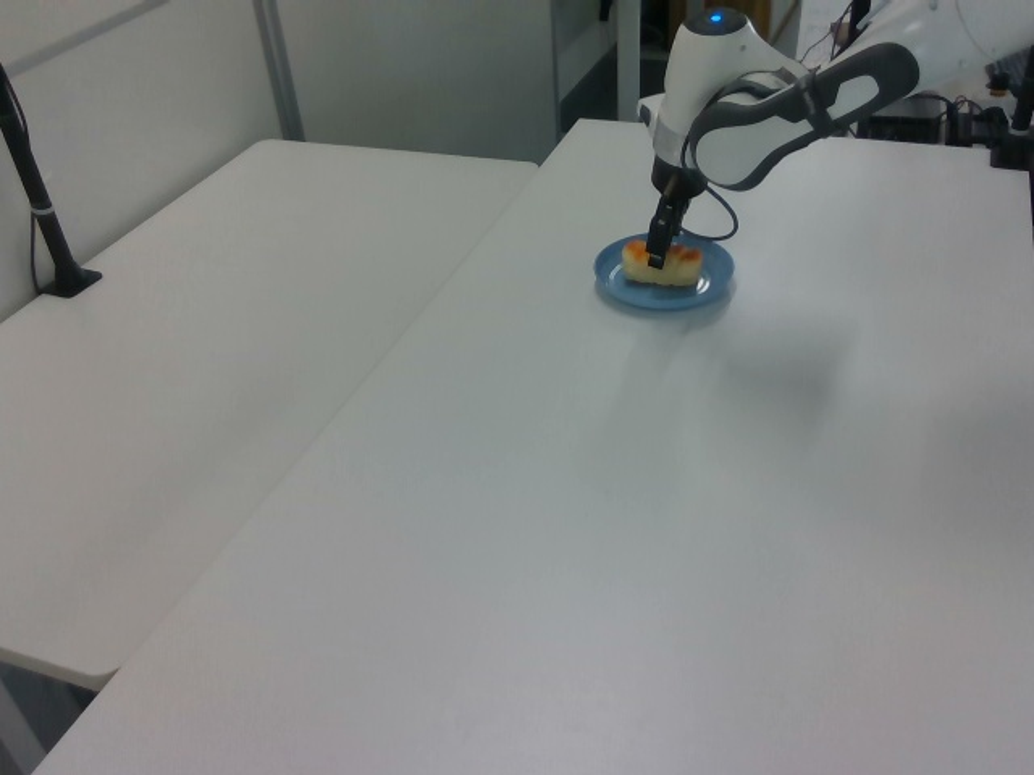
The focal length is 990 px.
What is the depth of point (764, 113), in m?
1.02
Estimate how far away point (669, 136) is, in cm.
119.8
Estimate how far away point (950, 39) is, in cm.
92.1
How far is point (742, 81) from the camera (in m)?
1.10
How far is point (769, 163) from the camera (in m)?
1.06
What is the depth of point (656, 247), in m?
1.31
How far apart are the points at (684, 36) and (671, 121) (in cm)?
10.7
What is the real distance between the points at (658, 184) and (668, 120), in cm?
10.2
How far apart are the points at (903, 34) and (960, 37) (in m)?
0.05
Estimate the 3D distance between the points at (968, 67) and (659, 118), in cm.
36.7
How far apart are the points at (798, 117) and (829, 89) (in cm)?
4.1
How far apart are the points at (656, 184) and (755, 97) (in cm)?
22.4
